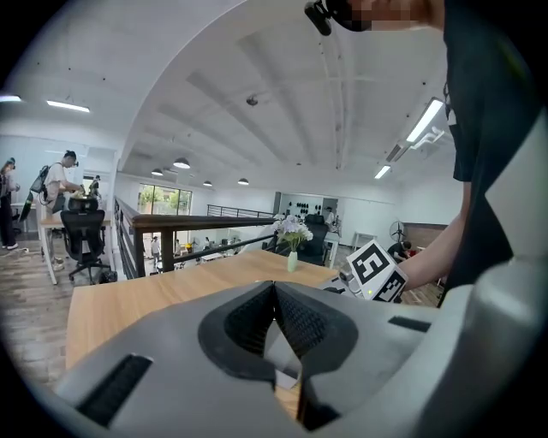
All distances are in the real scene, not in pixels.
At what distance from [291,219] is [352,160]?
4919 mm

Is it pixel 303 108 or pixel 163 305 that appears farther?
pixel 303 108

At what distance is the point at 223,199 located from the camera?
6671 mm

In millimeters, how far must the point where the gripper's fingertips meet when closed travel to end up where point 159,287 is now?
575

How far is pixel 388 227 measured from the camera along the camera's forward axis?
406.9 cm

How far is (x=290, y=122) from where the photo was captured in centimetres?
301.4

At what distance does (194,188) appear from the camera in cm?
604.9

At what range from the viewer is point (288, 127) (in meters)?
3.242

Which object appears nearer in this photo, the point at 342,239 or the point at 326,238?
the point at 326,238

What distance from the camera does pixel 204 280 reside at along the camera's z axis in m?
0.524

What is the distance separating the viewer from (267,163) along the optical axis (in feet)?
19.697

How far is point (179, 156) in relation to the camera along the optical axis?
4.600 metres

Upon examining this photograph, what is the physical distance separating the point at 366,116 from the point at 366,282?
360.1cm

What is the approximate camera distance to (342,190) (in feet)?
16.166

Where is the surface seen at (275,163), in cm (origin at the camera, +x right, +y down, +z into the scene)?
(9.8, -264.5, 590.3)

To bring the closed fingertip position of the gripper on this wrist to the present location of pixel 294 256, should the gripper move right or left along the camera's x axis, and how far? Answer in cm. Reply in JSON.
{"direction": "right", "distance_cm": 12.0}

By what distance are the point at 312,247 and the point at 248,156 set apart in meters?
4.879

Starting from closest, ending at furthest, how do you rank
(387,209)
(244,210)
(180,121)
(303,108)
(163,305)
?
(163,305)
(303,108)
(180,121)
(387,209)
(244,210)

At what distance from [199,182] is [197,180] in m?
0.167

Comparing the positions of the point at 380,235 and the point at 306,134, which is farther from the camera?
the point at 380,235

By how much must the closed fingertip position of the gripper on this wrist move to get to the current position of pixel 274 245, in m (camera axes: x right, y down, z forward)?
(0.009, 0.328, 1.756)

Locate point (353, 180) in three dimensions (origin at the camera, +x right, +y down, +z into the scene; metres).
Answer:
(3.325, -1.591, 4.785)

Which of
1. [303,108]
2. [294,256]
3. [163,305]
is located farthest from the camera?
[303,108]

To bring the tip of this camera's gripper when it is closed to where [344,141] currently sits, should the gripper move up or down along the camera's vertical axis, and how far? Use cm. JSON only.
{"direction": "up", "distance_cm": 225.6}

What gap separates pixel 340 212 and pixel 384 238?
2.070m

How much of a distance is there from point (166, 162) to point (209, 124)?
120.60 inches

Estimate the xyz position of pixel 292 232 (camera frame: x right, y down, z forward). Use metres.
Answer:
(0.107, 0.074, 0.715)
